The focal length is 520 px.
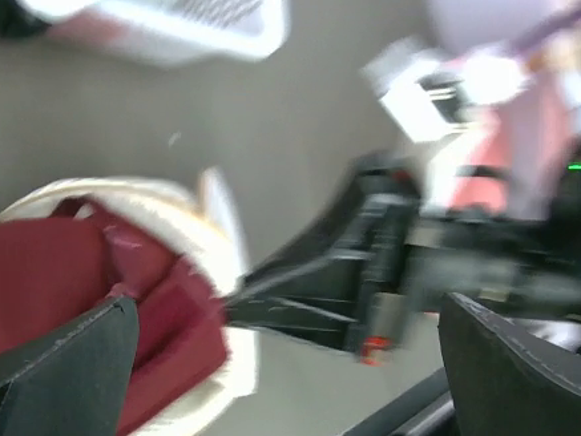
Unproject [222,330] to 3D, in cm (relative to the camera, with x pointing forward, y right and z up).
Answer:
(27.2, -3.6, -5.9)

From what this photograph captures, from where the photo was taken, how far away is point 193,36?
345 millimetres

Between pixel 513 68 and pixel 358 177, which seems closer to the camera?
pixel 513 68

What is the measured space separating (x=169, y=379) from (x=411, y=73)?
185 millimetres

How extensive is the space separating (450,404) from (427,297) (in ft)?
1.329

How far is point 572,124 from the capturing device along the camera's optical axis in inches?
19.59

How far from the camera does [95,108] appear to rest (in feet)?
1.308

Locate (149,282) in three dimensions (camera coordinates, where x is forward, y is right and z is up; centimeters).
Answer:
(25.5, -7.0, -3.2)

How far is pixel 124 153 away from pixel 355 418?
331mm

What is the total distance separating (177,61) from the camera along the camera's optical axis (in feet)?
1.467

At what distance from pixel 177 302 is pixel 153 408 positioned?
0.056 metres

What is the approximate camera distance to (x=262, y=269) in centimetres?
28.1

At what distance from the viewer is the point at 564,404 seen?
3.16 inches

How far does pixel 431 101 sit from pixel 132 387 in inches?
7.51

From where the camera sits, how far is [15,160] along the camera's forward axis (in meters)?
0.351

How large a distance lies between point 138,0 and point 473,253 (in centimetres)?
30.5

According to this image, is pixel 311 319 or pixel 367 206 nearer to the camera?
pixel 367 206

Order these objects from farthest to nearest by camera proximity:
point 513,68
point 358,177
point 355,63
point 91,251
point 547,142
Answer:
point 355,63 → point 547,142 → point 358,177 → point 91,251 → point 513,68

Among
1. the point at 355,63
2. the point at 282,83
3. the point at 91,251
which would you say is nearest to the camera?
the point at 91,251

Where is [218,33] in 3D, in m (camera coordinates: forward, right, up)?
(0.359, -0.049, 0.126)

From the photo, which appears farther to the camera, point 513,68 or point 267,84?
point 267,84

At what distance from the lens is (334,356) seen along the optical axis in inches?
19.86

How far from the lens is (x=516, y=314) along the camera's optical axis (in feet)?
0.852
